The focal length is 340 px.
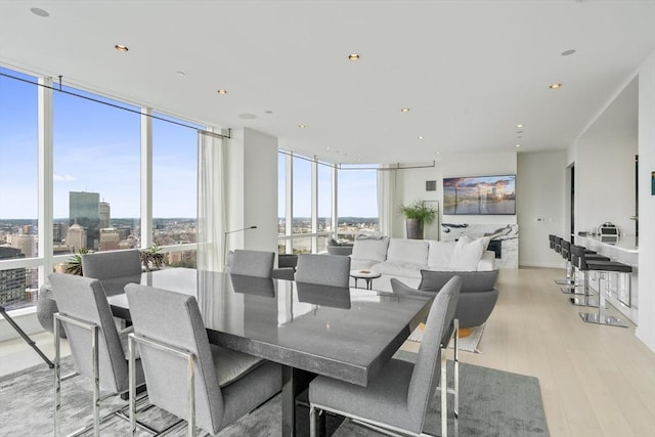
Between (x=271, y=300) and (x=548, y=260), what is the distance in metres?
8.42

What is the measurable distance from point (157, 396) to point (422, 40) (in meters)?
3.16

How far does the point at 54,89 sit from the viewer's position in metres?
3.86

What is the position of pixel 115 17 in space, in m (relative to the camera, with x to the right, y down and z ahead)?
(-1.61, -1.52, 2.60)

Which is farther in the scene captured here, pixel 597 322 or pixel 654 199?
pixel 597 322

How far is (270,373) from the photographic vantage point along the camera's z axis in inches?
64.8

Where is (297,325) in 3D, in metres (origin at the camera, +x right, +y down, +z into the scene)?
(-0.14, 0.50, 1.58)

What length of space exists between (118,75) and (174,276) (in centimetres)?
245

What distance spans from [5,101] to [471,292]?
5.15 metres

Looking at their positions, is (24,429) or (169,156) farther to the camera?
(169,156)

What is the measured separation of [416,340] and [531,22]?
2.95 m

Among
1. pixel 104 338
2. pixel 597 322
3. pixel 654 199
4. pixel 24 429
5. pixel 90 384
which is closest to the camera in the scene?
pixel 104 338

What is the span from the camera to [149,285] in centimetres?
246

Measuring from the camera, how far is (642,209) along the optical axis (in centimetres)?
347

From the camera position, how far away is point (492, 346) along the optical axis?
11.0 feet

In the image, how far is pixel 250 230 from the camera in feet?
20.3

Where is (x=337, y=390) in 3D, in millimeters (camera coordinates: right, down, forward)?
(42, 751, 1495)

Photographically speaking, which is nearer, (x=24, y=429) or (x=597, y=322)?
(x=24, y=429)

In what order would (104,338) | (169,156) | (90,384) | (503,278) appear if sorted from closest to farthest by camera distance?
1. (104,338)
2. (90,384)
3. (169,156)
4. (503,278)

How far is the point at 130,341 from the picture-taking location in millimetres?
1598

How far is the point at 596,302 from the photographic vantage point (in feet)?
16.5

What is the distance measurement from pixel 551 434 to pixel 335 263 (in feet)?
5.50

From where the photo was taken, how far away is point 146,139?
4.95 meters
